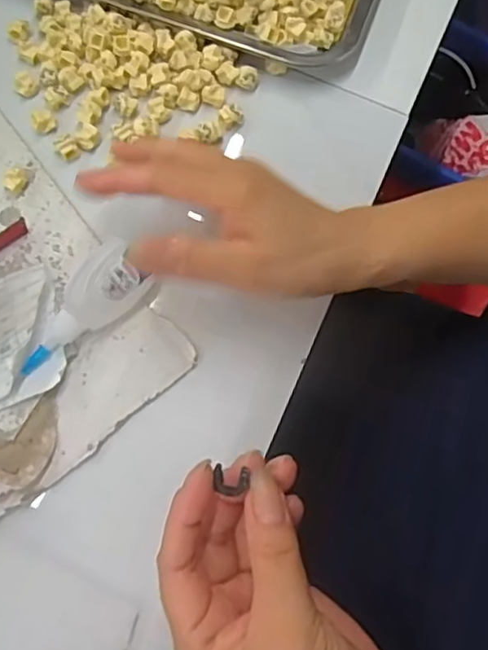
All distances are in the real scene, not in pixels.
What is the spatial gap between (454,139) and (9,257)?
54.0 cm

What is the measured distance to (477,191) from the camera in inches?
13.79

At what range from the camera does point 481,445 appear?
502mm

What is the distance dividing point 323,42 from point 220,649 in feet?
1.215

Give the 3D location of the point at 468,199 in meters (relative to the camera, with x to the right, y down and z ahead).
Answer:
(0.125, -0.072, 0.345)

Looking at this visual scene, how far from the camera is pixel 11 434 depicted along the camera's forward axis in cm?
31.1

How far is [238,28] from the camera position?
40.1 cm

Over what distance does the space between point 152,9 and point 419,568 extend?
44.2 centimetres

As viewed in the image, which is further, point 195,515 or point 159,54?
point 159,54

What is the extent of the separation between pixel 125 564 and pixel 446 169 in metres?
0.566

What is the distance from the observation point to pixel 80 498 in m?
0.310

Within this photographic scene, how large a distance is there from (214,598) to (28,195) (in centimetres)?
24.7

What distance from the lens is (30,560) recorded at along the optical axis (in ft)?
0.979

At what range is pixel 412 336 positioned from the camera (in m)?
0.524

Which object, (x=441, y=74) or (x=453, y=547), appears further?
(x=441, y=74)

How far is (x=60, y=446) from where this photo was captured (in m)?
0.316

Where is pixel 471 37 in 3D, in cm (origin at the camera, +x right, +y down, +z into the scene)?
(28.8, -36.3, 74.9)

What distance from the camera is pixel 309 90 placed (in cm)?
41.5

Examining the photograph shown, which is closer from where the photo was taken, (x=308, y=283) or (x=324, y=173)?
(x=308, y=283)

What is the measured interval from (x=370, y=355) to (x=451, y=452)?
0.310 feet

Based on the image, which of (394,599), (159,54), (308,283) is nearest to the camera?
(308,283)

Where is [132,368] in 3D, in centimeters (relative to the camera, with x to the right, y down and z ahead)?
(-6.2, 2.3, 33.4)

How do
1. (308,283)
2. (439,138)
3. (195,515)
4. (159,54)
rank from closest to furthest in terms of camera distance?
(195,515), (308,283), (159,54), (439,138)
